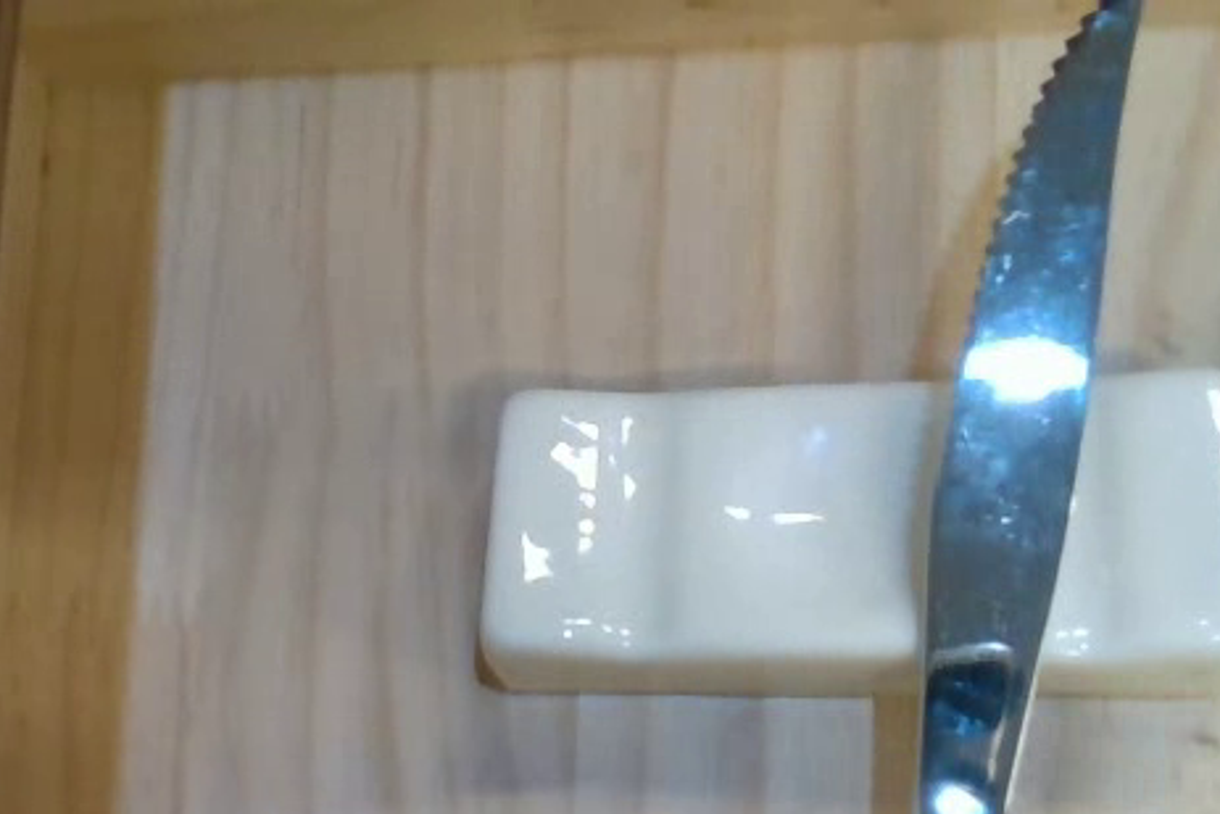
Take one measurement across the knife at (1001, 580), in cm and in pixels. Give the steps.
Actual size ≈ 1.6 cm
Edges: (928, 568), (1053, 590)
Size in the image = √((1053 − 928)² + (590 − 568)²) = 127 px
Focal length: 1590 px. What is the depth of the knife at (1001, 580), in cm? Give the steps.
Distance = focal length × actual size / size in the image = 1590 × 1.6 / 127 = 20.0 cm
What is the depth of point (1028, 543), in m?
0.22
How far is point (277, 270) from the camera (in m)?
0.27
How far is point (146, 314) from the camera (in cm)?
26.8
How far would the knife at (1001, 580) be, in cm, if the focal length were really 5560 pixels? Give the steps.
Distance = focal length × actual size / size in the image = 5560 × 1.6 / 127 = 70.0 cm
